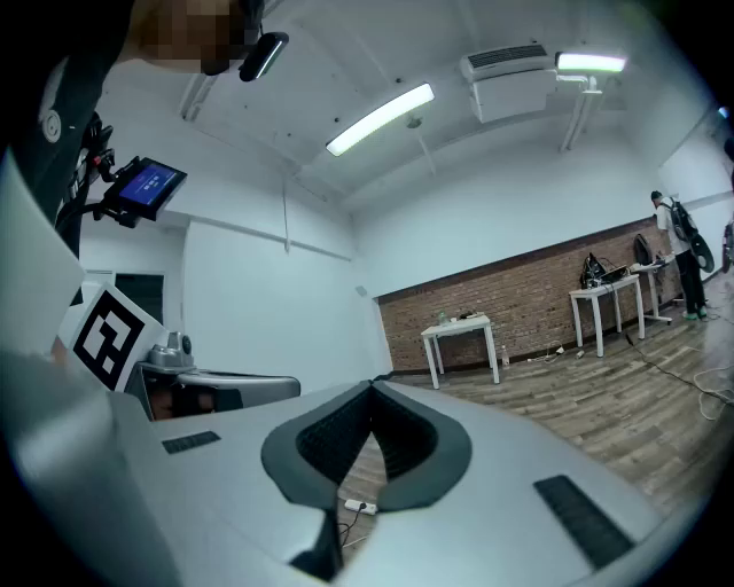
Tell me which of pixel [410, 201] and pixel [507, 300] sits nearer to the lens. pixel [507, 300]
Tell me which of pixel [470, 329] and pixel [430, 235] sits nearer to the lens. pixel [470, 329]
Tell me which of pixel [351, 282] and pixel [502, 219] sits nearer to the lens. pixel [502, 219]
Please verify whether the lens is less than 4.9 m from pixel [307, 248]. yes
